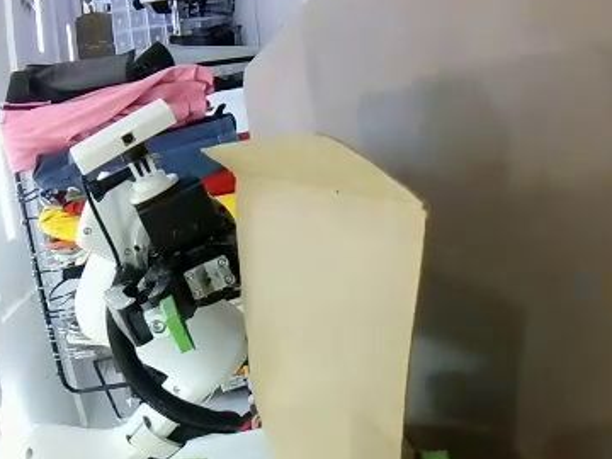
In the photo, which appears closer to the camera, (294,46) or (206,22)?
(294,46)

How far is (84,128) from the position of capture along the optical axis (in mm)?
1760

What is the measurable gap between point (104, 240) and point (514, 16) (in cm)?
34.0

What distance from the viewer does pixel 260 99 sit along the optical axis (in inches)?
27.64

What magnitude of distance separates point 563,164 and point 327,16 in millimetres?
252

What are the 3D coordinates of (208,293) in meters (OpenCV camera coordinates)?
(-0.063, 0.040, 0.391)

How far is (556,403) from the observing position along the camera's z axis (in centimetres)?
19.6

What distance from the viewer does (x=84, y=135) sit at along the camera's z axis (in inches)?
70.01

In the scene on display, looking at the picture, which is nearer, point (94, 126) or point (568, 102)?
point (568, 102)

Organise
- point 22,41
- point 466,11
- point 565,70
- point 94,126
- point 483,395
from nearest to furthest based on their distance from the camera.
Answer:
point 565,70
point 466,11
point 483,395
point 94,126
point 22,41

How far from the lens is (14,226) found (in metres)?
5.113

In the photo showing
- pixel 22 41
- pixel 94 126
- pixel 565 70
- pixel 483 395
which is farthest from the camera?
pixel 22 41

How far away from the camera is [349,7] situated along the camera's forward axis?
342 millimetres

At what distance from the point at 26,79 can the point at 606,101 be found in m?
1.880

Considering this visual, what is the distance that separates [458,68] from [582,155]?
79 millimetres

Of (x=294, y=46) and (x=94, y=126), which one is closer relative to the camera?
(x=294, y=46)

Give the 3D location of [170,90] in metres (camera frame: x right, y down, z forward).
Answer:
(-0.398, -0.418, 1.782)

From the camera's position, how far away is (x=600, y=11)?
142 millimetres

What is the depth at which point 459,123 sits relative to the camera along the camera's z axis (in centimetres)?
23.8

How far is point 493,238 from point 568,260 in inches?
1.87

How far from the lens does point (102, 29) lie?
6.658 meters

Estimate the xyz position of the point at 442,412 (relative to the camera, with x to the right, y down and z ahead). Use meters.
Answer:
(0.071, 0.094, 0.304)

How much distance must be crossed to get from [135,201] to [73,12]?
764.8 centimetres
